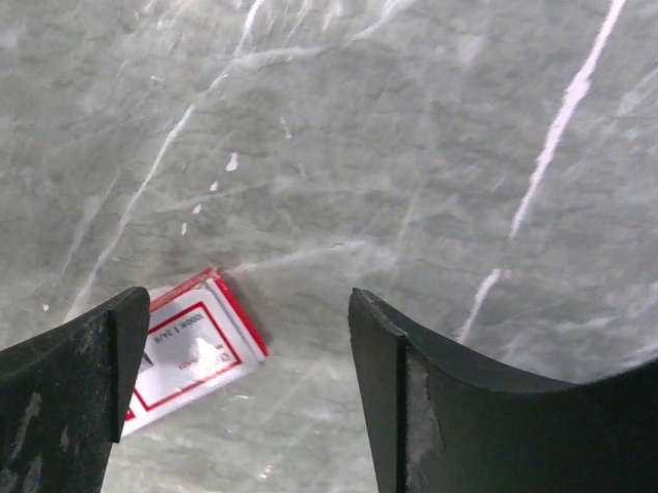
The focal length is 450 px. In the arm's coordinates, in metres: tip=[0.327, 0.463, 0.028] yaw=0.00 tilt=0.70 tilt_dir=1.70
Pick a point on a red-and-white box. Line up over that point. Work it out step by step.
Red-and-white box: at (204, 344)
Where the gripper would land: (255, 285)
Gap right in the picture ≈ -0.017 m
Gap up in the picture ≈ -0.019 m
Picture right, in the arm's axes = (cos(yaw), sin(yaw)) = (cos(0.00), sin(0.00)) = (1.000, 0.000)
Picture up, in the arm's axes = (-sin(yaw), cos(yaw)) = (0.000, 1.000)
Move = gap right × picture right + gap up × picture up = -0.017 × (1.000, 0.000) + (-0.019) × (0.000, 1.000) = (-0.017, -0.019) m
Goal = tip + move = (0.327, 0.463) + (-0.017, -0.019) = (0.310, 0.444) m
Distance to move = √((-0.017)² + (-0.019)²) = 0.025 m
Lined up already (within 0.02 m)? 0.025 ≥ 0.02, so no
